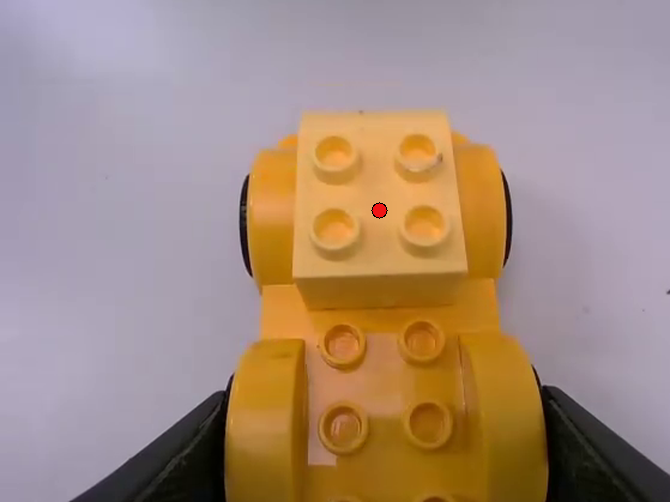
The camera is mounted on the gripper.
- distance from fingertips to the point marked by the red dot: 4.2 centimeters
